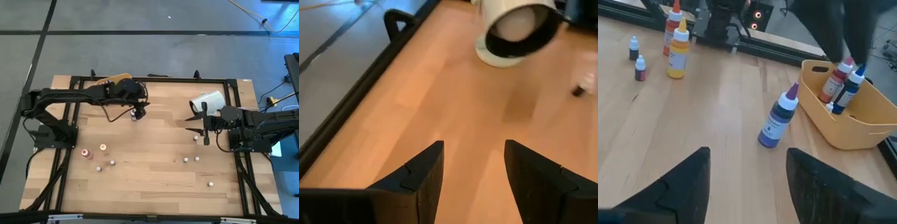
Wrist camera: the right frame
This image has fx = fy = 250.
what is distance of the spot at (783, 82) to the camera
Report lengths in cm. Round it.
About 60 centimetres from the camera.

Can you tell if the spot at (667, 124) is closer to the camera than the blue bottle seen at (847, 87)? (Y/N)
Y

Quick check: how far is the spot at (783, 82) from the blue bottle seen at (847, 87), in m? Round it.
0.14 metres

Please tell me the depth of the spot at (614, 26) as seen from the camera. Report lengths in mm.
Estimated at 577 millimetres.

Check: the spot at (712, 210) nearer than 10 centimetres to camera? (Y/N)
N

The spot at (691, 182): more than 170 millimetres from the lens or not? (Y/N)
N

